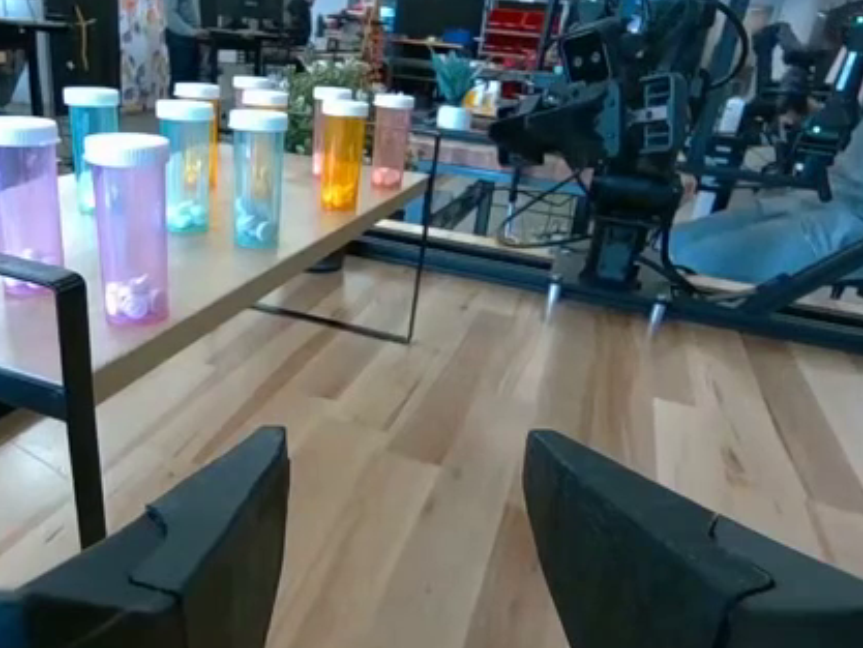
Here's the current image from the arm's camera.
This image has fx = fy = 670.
Q1. How long is the pink bottle at pixel column 127, row 154 please? Round it.
A1. 6 centimetres

Q2. gripper aperture needed for the pink bottle at pixel column 127, row 154? Round it.
A2. 2 centimetres

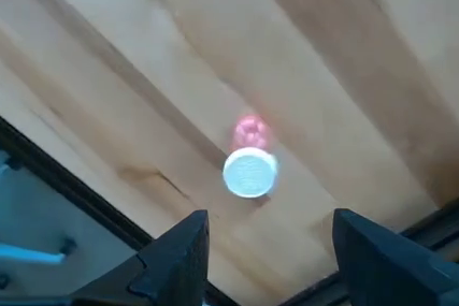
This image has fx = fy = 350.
Q3. gripper aperture needed for the white cap at pixel column 249, row 172? Round it.
A3. 3 centimetres

